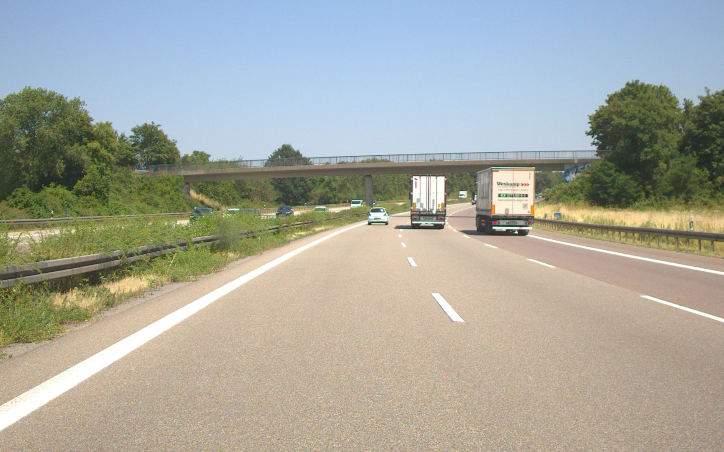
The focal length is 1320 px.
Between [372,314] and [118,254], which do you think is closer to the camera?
[372,314]

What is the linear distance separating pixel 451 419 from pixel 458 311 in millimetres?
10492

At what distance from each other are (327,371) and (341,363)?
24.8 inches

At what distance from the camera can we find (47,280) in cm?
2020

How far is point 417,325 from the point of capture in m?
17.6

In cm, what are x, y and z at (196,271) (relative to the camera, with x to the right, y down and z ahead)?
(-369, 102, 2943)

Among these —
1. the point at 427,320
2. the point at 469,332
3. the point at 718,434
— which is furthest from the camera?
the point at 427,320

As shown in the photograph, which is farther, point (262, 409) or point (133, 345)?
point (133, 345)

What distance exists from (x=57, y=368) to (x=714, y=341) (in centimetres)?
805

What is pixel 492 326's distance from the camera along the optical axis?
17.7m

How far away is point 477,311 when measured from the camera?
2026 cm

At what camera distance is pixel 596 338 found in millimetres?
16331

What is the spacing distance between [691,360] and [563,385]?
2.77 meters

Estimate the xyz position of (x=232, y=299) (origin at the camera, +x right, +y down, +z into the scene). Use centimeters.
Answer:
(-219, 123, 2233)

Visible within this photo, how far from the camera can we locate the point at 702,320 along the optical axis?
19113 millimetres

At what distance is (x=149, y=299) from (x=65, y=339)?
22.6 ft

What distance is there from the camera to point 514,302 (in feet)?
72.8

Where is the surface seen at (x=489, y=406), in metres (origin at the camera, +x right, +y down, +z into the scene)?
(1.01, 1.42, 10.46)

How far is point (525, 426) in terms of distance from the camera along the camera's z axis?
31.1 feet

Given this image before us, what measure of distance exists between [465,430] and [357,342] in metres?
6.07

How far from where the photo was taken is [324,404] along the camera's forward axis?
10334mm

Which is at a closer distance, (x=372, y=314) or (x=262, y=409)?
(x=262, y=409)

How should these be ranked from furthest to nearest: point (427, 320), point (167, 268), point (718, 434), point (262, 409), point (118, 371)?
point (167, 268), point (427, 320), point (118, 371), point (262, 409), point (718, 434)
